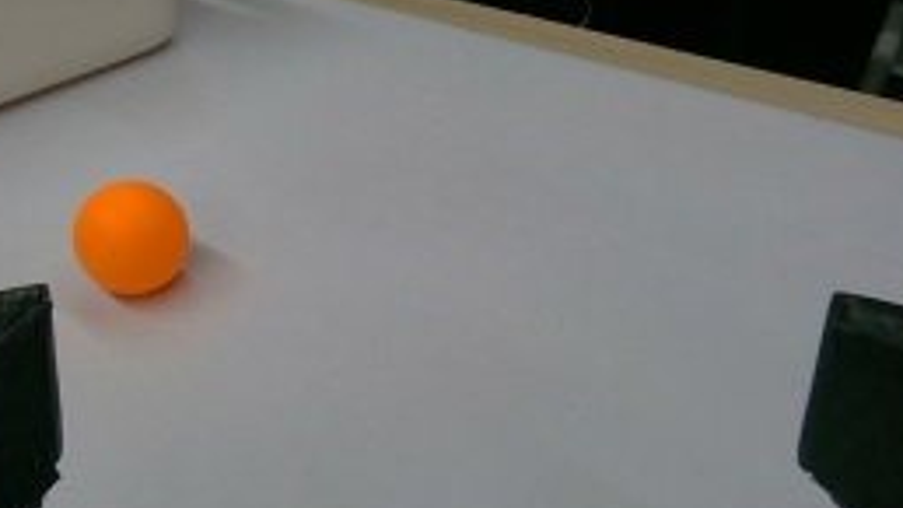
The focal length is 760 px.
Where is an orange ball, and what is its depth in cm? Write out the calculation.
Pixel: (127, 218)
Endpoints: (75, 236), (187, 236)
Apparent size = 187 - 75 = 112 px
Physical size: about 3.7 cm
Distance from the camera = focal length * physical size / apparent size = 760 * 3.7 / 112 = 25.1 cm
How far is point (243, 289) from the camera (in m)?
0.273
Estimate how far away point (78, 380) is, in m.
0.243
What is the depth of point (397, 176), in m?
0.326
